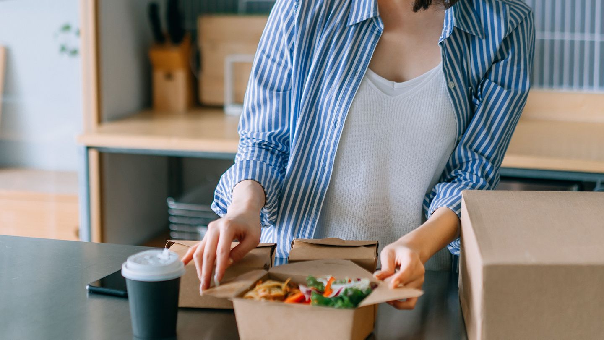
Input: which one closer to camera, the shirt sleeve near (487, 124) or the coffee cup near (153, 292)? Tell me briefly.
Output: The coffee cup is closest.
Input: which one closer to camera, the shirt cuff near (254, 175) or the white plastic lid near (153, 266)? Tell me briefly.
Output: The white plastic lid is closest.
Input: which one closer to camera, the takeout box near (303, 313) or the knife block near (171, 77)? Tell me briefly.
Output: The takeout box is closest.
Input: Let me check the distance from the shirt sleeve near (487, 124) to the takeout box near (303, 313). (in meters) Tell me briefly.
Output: About 0.66 m, straight-line.
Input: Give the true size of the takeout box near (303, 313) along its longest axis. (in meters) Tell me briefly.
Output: Estimated 0.29 m.
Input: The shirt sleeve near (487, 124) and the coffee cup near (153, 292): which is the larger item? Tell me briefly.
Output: bigger is the shirt sleeve
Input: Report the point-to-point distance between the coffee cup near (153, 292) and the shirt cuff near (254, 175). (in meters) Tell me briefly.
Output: Straight line: 0.44 m.
